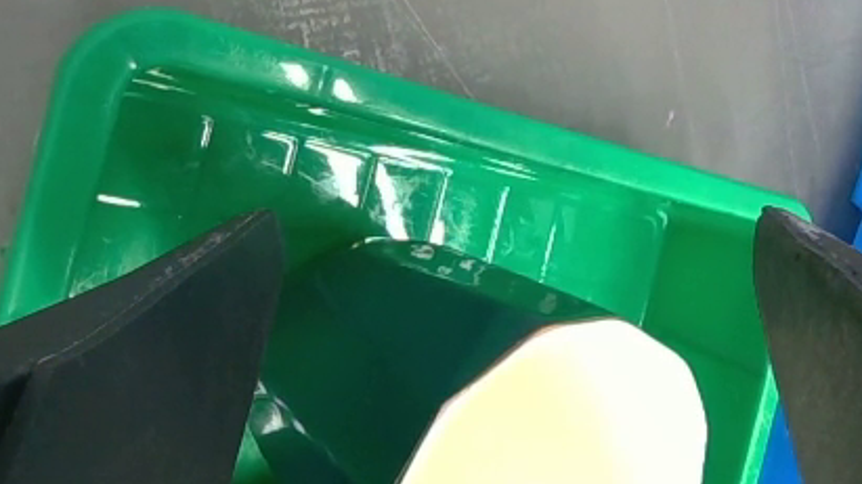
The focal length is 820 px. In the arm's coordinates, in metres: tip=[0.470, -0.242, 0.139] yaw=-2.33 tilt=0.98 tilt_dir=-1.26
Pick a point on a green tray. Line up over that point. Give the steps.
Green tray: at (97, 70)
Where the gripper would land: (294, 173)
Offset right in the image: about -0.060 m
Offset up in the image: about 0.030 m
Image right, in the arm's axes = (cos(yaw), sin(yaw)) = (cos(-2.33), sin(-2.33)) = (-0.688, -0.725)
Image up, in the arm's axes = (-sin(yaw), cos(yaw)) = (0.725, -0.688)
Move = offset right * image right + offset up * image up = -0.060 * (-0.688, -0.725) + 0.030 * (0.725, -0.688) = (0.063, 0.023) m
New position = tip + move = (0.470, -0.242) + (0.063, 0.023) = (0.533, -0.219) m
Distance to move = sqrt(0.063^2 + 0.023^2) = 0.067 m
Lined up already (within 0.02 m)? 0.067 >= 0.02, so no
